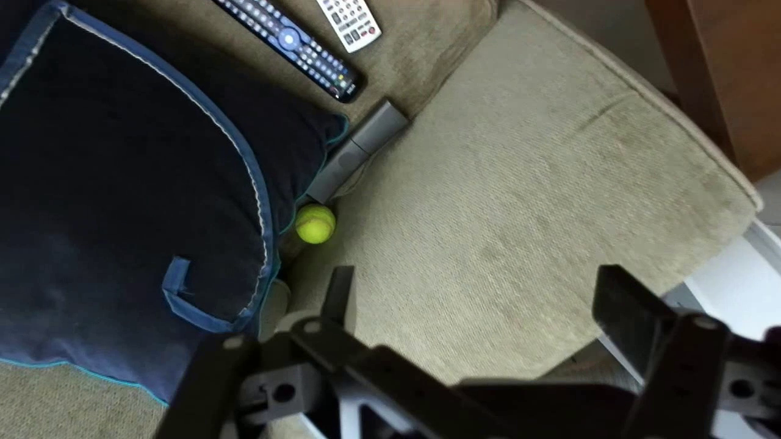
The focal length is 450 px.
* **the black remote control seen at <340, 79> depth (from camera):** 589 mm
